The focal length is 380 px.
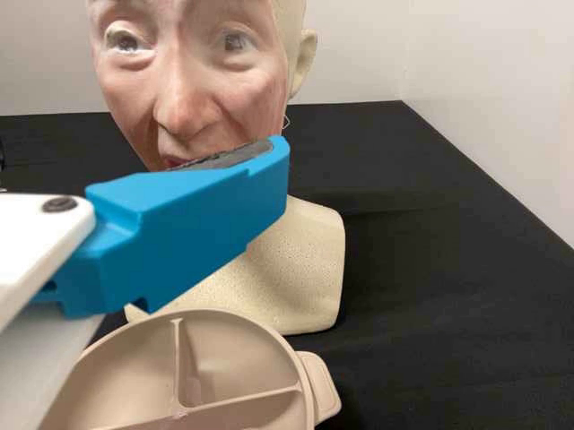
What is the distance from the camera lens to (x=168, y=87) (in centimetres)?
20.9

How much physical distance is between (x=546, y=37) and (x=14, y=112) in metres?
1.024

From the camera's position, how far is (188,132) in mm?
212

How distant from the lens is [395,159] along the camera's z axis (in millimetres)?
633

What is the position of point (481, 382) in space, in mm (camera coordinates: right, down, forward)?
(144, 133, 300)

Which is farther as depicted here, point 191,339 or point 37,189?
point 37,189

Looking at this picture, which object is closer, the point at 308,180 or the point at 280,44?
the point at 280,44

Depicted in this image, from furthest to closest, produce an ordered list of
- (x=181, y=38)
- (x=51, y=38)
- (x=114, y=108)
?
(x=51, y=38), (x=114, y=108), (x=181, y=38)

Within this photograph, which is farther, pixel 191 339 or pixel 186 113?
pixel 191 339

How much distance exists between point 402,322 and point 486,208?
0.235m

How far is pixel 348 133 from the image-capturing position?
737mm

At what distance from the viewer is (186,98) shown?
208mm

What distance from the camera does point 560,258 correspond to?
1.351ft

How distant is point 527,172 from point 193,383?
456 mm

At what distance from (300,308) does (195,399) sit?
0.109 m

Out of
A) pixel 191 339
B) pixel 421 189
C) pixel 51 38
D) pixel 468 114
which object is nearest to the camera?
pixel 191 339

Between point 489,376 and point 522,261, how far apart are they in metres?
0.159

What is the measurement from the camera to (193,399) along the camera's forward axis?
285mm

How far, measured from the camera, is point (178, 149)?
8.73 inches

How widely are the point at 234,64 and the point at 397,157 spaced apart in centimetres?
47.1

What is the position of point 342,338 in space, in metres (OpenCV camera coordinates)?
(0.043, 0.113, 0.338)

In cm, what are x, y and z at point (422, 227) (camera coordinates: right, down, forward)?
(15.8, 2.1, 46.9)

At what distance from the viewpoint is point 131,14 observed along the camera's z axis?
0.209 metres
